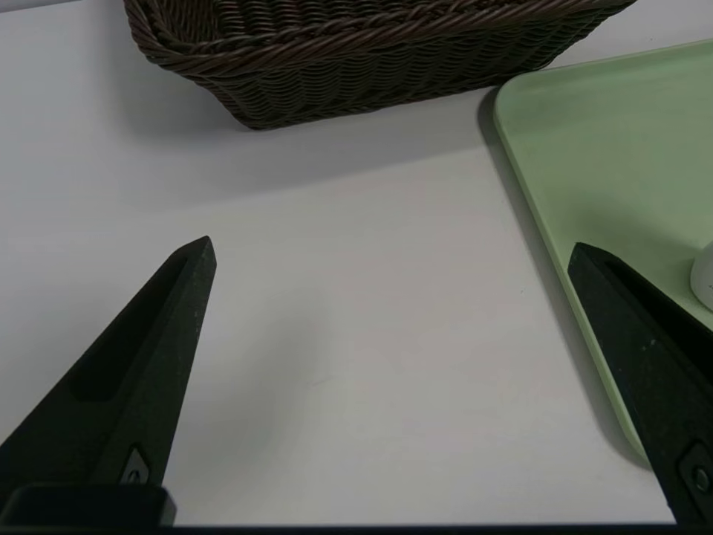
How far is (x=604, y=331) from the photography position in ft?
0.354

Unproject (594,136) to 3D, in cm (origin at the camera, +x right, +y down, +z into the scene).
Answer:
(16.4, -9.0, 33.0)

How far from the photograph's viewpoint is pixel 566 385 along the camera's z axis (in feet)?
0.871

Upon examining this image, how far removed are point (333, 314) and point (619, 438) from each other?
0.169 meters

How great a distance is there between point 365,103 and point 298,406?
0.203 metres

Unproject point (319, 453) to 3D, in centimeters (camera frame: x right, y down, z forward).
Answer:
(-2.0, 9.9, 25.2)

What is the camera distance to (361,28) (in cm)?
23.8

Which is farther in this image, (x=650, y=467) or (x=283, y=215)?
(x=283, y=215)

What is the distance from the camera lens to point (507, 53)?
0.992ft

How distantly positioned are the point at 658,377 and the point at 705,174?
30.1cm

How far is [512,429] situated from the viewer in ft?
0.841

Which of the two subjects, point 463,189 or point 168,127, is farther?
point 168,127

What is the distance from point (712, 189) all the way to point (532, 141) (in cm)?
11.9

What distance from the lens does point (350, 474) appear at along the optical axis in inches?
9.76

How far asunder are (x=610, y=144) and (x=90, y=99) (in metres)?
0.372

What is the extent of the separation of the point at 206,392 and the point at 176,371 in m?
0.183

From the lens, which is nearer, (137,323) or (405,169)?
(137,323)

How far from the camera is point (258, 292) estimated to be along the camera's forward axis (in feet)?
0.945

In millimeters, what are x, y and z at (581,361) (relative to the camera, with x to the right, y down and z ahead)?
(128, 53, 271)

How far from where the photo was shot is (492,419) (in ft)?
0.849

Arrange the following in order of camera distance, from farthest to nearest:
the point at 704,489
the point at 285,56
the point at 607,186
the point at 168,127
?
the point at 168,127
the point at 607,186
the point at 285,56
the point at 704,489

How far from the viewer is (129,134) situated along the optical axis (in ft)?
1.099

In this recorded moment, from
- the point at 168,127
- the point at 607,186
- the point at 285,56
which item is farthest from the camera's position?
the point at 168,127
